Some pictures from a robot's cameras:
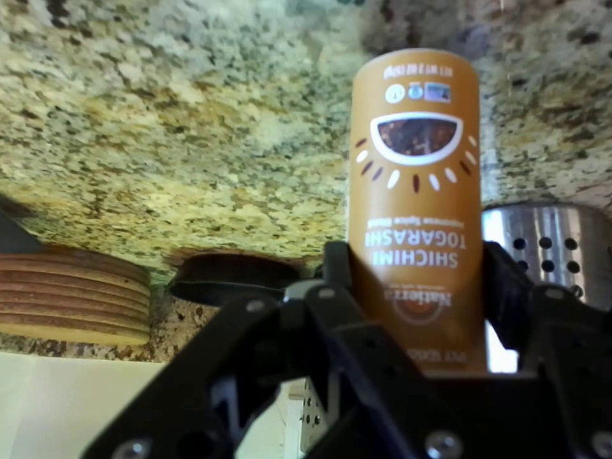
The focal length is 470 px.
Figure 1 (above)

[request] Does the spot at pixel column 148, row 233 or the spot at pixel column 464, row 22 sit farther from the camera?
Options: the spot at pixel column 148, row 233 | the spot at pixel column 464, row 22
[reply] the spot at pixel column 148, row 233
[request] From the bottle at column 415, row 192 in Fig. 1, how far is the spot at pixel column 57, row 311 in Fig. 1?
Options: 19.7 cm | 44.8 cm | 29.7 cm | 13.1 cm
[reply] 44.8 cm
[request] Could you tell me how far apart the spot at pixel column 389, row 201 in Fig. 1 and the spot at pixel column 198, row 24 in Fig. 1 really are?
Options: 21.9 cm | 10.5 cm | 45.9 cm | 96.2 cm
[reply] 10.5 cm
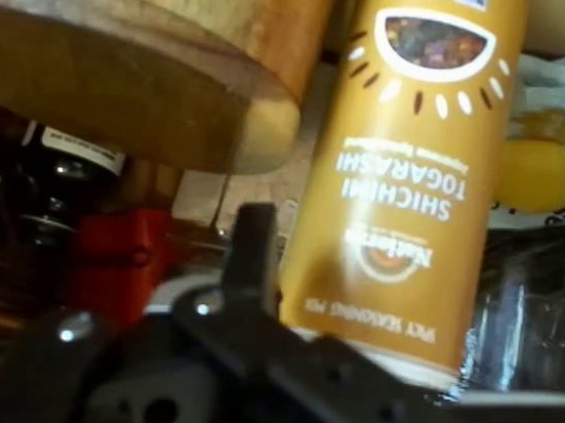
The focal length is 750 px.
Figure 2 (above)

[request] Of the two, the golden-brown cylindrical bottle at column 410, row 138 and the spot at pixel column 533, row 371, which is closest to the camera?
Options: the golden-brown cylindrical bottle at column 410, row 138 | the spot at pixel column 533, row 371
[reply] the golden-brown cylindrical bottle at column 410, row 138
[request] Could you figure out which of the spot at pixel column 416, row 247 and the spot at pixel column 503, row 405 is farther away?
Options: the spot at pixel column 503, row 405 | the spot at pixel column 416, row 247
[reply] the spot at pixel column 416, row 247
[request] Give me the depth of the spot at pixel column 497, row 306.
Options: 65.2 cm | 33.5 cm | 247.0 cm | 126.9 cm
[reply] 33.5 cm
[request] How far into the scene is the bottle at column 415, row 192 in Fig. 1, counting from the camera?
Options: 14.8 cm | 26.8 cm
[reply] 14.8 cm
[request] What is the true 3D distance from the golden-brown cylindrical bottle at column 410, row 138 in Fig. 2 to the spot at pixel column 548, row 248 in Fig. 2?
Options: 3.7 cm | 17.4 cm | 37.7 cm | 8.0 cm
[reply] 17.4 cm
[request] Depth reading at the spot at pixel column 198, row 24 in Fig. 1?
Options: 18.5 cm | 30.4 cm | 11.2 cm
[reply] 18.5 cm
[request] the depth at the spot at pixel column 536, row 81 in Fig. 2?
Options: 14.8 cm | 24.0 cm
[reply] 24.0 cm
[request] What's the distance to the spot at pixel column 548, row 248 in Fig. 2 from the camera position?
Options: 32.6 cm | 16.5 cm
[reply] 32.6 cm
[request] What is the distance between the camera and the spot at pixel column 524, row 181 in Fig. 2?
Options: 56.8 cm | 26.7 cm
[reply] 26.7 cm
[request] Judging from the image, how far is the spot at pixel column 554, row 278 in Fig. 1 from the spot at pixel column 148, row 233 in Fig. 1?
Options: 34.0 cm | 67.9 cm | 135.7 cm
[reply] 34.0 cm
